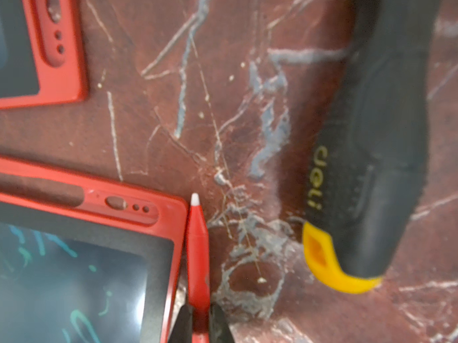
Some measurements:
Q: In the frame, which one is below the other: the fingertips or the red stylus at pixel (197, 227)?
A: the fingertips
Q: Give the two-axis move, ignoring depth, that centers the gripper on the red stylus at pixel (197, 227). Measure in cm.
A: 0.2 centimeters to the left, 3.9 centimeters up
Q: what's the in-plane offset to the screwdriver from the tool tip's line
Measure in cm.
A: 4.0 centimeters to the right, 6.8 centimeters up
